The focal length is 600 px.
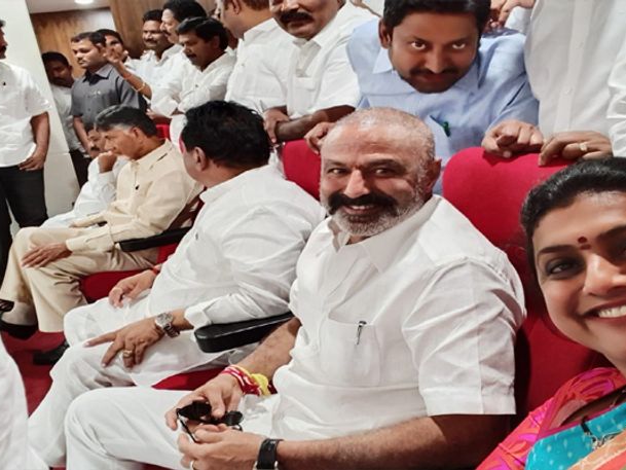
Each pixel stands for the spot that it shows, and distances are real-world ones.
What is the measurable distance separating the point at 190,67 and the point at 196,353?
2839 mm

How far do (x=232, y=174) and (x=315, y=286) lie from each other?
32.9 inches

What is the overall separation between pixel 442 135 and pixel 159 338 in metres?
1.05

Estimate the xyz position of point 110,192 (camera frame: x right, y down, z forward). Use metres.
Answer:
(-1.19, -0.25, 3.60)

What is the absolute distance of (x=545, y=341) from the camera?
114cm

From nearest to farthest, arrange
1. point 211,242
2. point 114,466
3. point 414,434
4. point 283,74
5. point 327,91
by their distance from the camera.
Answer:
point 414,434
point 114,466
point 211,242
point 327,91
point 283,74

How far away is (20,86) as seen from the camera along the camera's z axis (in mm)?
4204

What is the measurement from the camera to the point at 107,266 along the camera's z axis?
2.83 metres

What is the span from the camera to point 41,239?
3.03 metres

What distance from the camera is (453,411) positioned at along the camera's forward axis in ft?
3.40

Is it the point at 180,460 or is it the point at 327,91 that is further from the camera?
the point at 327,91

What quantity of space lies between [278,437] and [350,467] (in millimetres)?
257

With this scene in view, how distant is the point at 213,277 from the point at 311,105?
0.94 m

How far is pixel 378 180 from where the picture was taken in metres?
1.26

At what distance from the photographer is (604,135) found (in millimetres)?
1264

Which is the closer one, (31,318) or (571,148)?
(571,148)

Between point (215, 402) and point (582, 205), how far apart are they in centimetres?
95

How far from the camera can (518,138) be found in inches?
48.7

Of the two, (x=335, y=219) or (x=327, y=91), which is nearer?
(x=335, y=219)

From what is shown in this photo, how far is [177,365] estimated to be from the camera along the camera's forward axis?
6.17 feet

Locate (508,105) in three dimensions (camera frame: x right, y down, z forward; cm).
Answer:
(50, -33, 153)

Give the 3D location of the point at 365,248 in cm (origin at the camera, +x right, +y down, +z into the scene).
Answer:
(11, 3, 124)

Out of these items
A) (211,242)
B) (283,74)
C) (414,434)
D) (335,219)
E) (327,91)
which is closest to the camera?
(414,434)
